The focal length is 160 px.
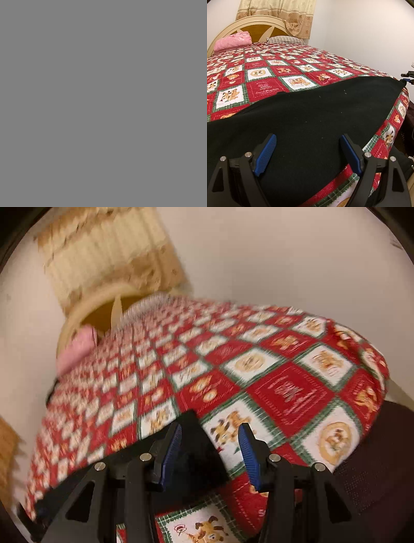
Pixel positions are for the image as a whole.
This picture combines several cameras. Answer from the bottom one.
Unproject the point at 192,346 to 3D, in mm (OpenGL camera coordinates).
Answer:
(-51, 120, -483)

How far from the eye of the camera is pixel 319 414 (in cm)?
16.4

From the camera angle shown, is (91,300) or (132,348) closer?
(132,348)

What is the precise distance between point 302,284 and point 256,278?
1.642 feet

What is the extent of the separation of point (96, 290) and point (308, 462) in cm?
209.7

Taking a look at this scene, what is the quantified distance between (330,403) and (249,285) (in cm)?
153.1

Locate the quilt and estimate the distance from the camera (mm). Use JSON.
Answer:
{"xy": [285, 388], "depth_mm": 215}

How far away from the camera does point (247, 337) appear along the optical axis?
1.199 feet

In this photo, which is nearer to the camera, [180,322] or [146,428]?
[146,428]

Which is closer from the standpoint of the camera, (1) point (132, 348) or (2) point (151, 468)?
(2) point (151, 468)

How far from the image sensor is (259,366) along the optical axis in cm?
27.0

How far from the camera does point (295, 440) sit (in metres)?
0.156

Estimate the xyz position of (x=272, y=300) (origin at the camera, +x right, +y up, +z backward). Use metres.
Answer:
(0.552, 0.729, -1.153)

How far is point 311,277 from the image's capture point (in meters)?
0.672

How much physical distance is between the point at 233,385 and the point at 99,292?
1918 mm

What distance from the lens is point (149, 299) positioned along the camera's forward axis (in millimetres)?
1378

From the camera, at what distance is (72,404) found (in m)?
0.576

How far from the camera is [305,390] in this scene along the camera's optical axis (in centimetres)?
19.7
